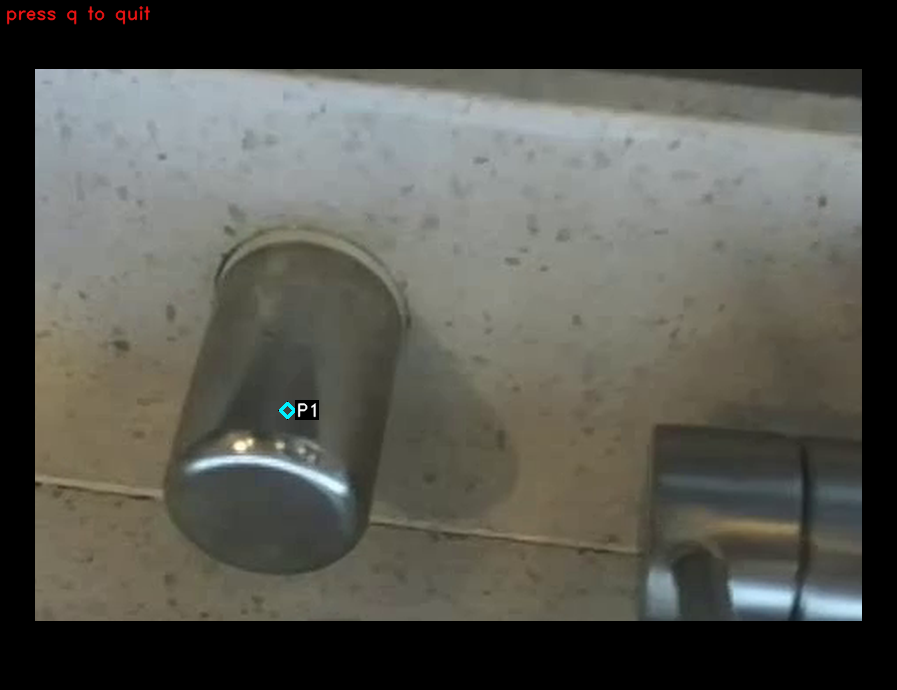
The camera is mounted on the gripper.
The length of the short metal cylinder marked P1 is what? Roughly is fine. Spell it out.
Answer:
three inches
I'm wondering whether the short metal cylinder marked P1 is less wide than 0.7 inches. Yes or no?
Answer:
no
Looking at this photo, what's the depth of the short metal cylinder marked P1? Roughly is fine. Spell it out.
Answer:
ten inches
